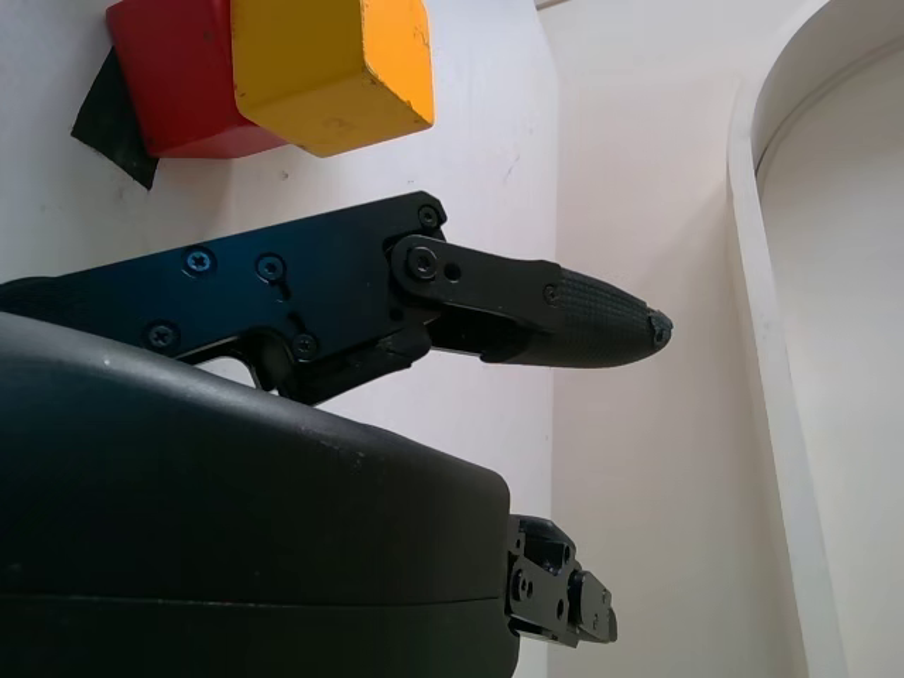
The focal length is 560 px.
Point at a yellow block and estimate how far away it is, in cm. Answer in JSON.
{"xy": [334, 74], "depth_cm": 15.8}
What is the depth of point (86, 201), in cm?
17.6
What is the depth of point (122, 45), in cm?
18.4
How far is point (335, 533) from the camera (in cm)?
6.9
